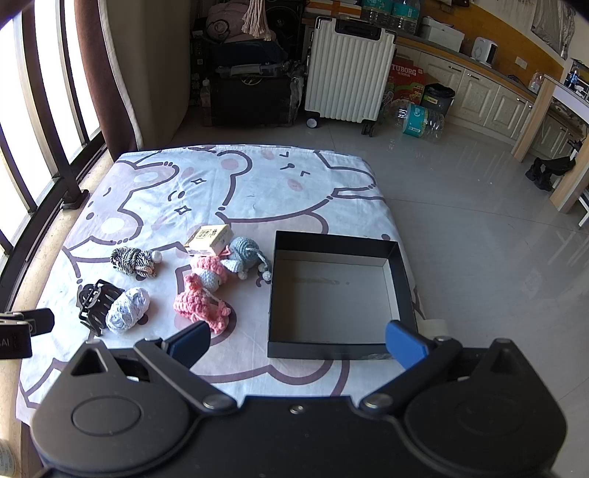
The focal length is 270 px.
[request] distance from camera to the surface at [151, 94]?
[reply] 65.3 cm
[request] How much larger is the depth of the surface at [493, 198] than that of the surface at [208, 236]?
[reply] 59.9 cm
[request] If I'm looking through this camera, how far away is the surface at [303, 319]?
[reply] 39.1 cm
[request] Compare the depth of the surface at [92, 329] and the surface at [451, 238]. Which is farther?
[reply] the surface at [451, 238]
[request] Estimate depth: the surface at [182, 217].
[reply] 49.6 cm
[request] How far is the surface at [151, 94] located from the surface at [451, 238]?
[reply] 106.9 cm
